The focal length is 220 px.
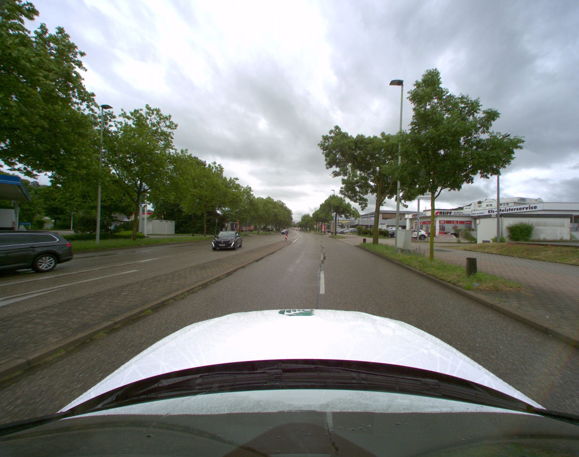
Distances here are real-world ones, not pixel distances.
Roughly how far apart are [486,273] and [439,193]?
337 cm

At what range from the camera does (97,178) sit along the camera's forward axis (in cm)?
1299

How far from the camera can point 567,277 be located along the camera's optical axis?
6.41 meters

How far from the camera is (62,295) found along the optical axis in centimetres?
489

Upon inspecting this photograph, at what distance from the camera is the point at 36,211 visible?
44.9 metres

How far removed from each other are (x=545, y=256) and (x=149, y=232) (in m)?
45.7

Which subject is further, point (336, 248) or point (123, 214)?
point (123, 214)

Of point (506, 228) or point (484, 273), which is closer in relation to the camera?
point (484, 273)

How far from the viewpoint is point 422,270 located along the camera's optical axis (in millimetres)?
7482

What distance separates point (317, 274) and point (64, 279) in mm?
7598

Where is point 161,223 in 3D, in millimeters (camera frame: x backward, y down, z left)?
(-39016, -598, 23825)

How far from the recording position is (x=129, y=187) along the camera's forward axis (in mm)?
20449

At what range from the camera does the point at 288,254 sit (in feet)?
42.5

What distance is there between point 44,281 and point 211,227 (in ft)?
139

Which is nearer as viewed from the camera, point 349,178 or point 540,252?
point 540,252

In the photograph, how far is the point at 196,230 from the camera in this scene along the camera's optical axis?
47051mm

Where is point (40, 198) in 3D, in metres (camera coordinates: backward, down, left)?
(-48.97, -6.49, 57.13)

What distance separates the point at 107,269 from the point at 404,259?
467 inches

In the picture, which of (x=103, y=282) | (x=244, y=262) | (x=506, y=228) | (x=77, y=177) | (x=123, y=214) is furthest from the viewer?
(x=123, y=214)

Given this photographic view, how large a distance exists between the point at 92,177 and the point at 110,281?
34.5 ft

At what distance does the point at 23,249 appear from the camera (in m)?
7.07

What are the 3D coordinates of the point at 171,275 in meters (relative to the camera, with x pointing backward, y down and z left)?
(-6.45, 1.43, 3.63)

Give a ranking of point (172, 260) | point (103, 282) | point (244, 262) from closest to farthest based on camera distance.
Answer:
1. point (103, 282)
2. point (244, 262)
3. point (172, 260)
